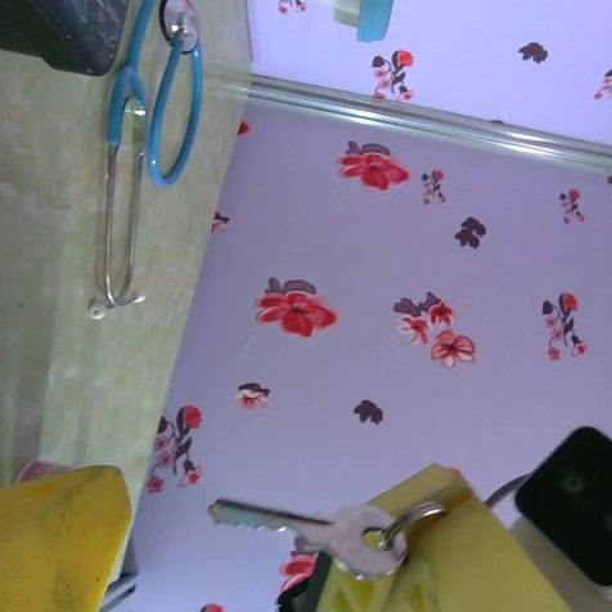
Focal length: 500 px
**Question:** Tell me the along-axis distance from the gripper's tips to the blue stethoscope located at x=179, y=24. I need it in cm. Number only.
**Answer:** 41.0

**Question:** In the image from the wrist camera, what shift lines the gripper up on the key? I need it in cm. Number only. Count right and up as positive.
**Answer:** [-0.6, -1.5]

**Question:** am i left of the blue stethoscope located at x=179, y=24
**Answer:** No

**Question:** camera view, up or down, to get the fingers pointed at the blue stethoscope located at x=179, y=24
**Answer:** up

